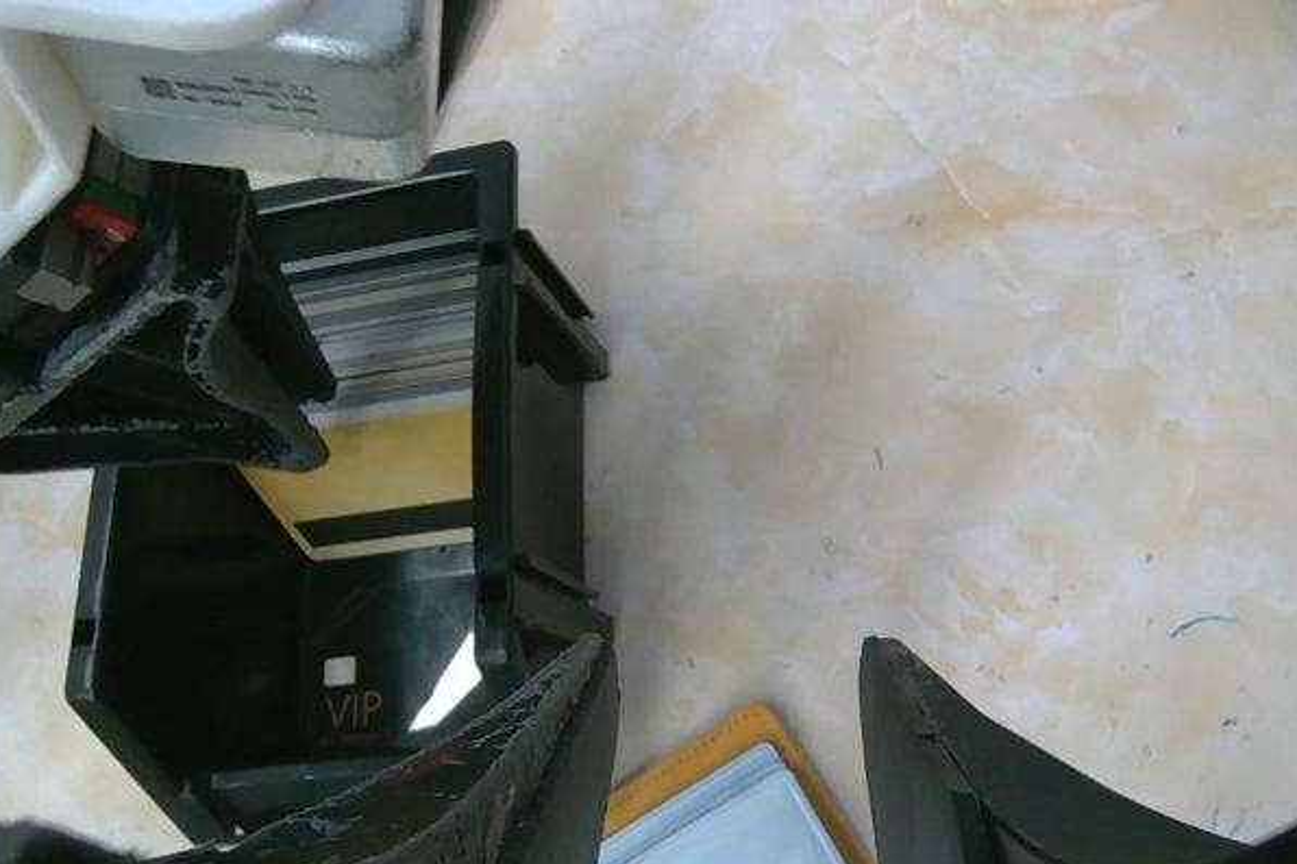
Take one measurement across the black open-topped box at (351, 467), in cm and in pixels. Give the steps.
Actual size ≈ 15.8 cm
Endpoints: (78, 596), (602, 349)
Apparent size = √((602 − 78)² + (596 − 349)²) = 579 px
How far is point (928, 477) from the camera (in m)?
0.288
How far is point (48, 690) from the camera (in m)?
0.327
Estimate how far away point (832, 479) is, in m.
0.294
